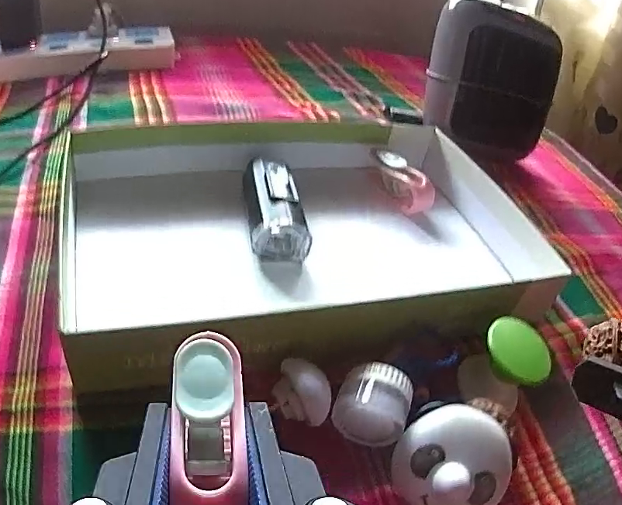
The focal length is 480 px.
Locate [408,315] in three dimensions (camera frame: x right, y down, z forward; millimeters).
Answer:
(40, 25, 190)

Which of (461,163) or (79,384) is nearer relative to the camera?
(79,384)

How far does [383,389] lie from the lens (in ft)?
0.52

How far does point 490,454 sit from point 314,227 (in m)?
0.15

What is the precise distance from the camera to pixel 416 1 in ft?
2.11

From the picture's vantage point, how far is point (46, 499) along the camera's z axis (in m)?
0.12

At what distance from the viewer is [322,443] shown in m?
0.17

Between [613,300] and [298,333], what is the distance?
24.9 centimetres

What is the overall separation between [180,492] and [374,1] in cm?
68.9

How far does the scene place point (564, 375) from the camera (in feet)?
0.73

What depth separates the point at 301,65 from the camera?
0.49 metres

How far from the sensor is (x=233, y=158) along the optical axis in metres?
0.28

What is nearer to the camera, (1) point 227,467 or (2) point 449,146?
(1) point 227,467

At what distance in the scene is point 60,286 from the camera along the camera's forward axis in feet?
0.48

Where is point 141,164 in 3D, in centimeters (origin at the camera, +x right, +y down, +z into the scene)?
(-9.5, -5.2, 25.8)

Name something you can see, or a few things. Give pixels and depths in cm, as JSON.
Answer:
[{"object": "ribbed white cap", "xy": [371, 402], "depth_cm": 15.7}, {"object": "shallow open box", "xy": [82, 235], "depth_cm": 21.8}, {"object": "pink clip-like gadget", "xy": [206, 429], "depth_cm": 9.9}, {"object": "white panda-faced ball", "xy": [453, 460], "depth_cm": 14.7}, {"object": "power strip", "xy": [82, 53], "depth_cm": 37.7}]

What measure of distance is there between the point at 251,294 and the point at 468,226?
0.526ft

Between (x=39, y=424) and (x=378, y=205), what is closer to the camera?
(x=39, y=424)
